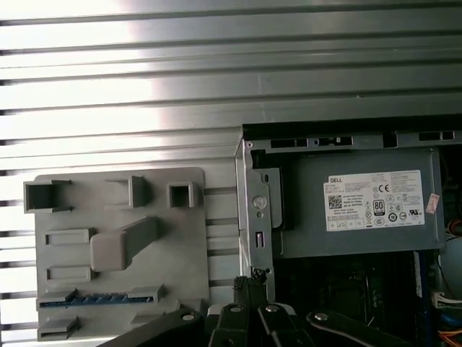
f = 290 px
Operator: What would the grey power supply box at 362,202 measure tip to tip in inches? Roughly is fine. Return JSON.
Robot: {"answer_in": 5}
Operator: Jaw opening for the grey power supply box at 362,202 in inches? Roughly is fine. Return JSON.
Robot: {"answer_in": 3}
